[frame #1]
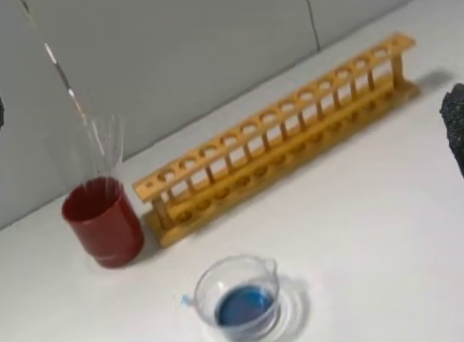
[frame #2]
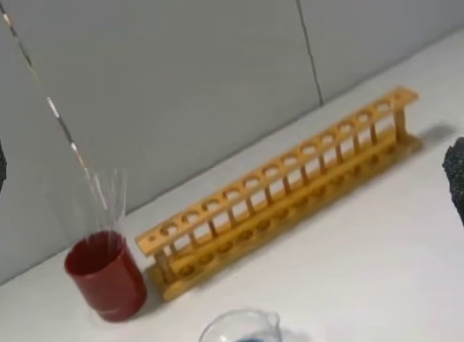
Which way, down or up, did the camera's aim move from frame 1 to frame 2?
up
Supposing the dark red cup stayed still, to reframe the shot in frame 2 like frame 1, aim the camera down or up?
down
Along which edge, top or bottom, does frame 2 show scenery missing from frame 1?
top
